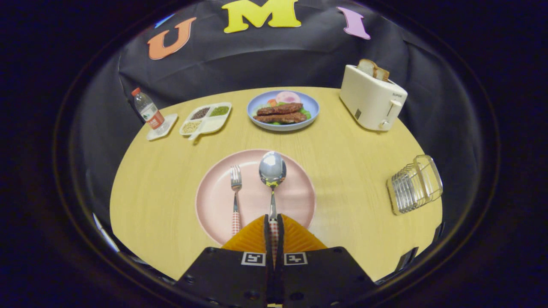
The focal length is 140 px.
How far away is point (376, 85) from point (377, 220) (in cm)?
33.9

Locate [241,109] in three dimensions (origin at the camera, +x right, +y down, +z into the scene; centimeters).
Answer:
(-11.7, -17.8, 41.2)

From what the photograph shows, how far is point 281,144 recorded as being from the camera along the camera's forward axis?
1.023 feet

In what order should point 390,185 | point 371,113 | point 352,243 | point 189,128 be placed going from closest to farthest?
point 352,243 → point 390,185 → point 371,113 → point 189,128

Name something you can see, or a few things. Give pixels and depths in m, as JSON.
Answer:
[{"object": "spoon", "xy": [272, 173], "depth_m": 0.175}, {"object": "pink plate", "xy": [295, 192], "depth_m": 0.229}]

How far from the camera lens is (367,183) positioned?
0.242 meters

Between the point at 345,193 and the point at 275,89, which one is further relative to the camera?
the point at 275,89

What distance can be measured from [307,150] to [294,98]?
0.765 feet

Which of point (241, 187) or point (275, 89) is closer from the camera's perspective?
point (241, 187)

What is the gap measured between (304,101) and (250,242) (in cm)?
43.8

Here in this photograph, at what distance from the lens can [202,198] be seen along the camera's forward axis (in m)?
0.210

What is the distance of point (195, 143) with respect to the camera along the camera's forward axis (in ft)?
1.062

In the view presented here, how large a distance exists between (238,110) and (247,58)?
1.096ft

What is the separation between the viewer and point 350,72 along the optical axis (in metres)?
0.298

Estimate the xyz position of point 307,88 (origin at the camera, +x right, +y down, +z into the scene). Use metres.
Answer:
(0.125, -0.330, 0.505)

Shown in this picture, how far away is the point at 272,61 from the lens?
0.471m

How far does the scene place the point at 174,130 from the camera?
0.368 m

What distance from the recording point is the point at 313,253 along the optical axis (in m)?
0.061
